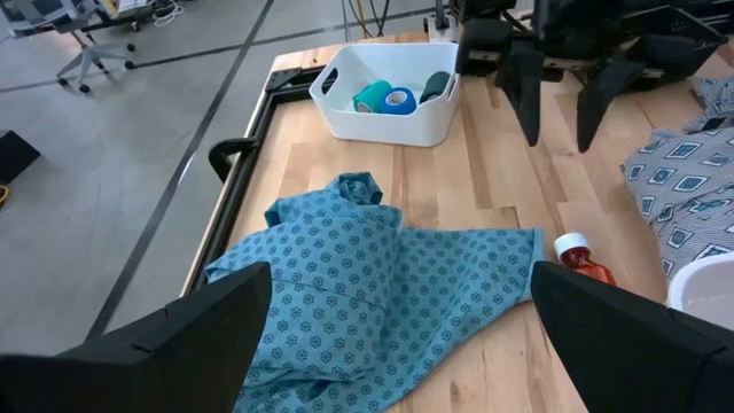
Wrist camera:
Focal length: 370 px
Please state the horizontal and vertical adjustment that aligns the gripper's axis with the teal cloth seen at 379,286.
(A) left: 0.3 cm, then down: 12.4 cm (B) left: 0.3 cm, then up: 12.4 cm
(A) left: 0.3 cm, then down: 12.4 cm
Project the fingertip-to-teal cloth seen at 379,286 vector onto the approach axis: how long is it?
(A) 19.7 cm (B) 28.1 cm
(A) 19.7 cm
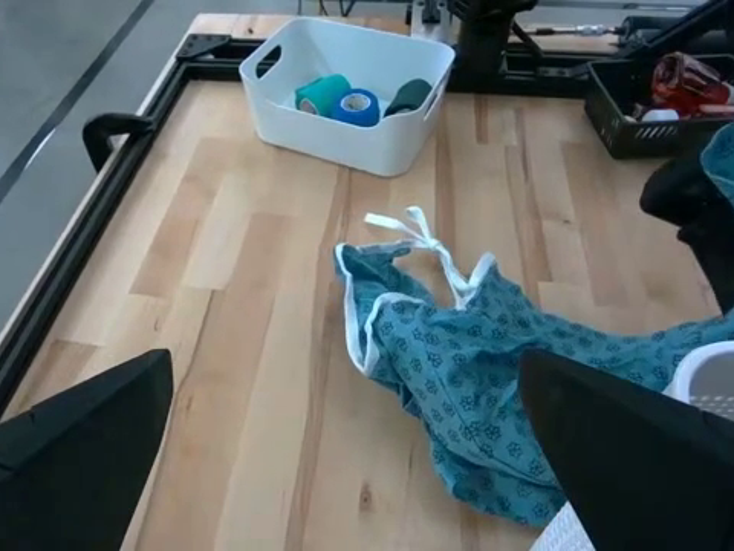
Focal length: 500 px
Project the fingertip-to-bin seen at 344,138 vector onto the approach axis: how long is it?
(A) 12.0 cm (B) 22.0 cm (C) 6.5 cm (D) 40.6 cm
(D) 40.6 cm
